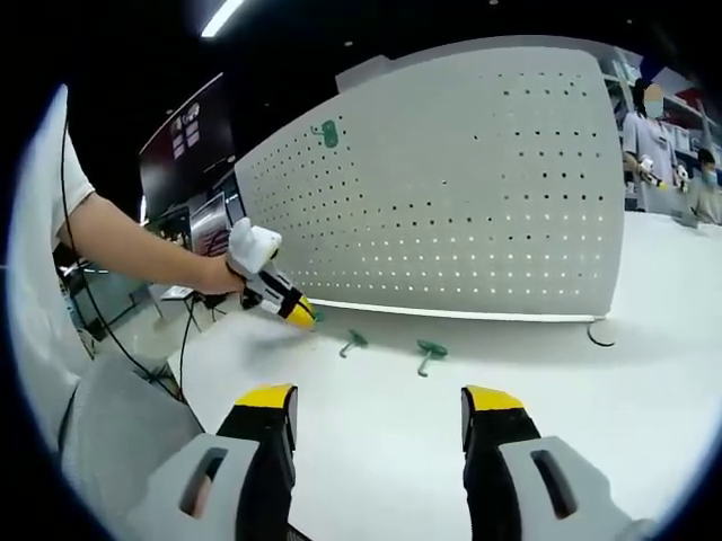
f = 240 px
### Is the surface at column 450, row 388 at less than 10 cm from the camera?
no

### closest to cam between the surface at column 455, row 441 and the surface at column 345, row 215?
surface at column 455, row 441

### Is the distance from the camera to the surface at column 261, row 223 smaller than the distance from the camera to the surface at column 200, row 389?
no

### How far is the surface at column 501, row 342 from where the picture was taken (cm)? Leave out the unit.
28.0

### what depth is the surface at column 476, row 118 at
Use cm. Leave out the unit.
21.6

